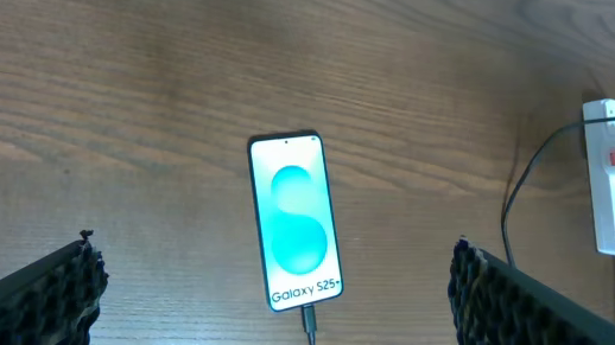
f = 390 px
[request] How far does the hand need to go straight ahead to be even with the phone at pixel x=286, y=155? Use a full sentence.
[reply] The approach depth from the fingertips to the phone at pixel x=286, y=155 is about 9.9in.
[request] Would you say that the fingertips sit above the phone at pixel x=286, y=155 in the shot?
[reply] No.
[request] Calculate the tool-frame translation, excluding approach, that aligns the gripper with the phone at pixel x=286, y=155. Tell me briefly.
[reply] Move 0.2in right and 4.4in down.
